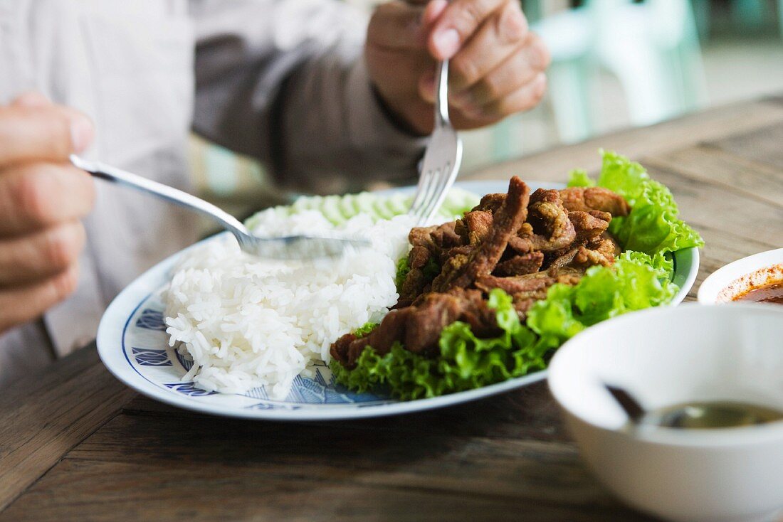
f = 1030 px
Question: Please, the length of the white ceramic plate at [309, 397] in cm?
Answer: 24.1

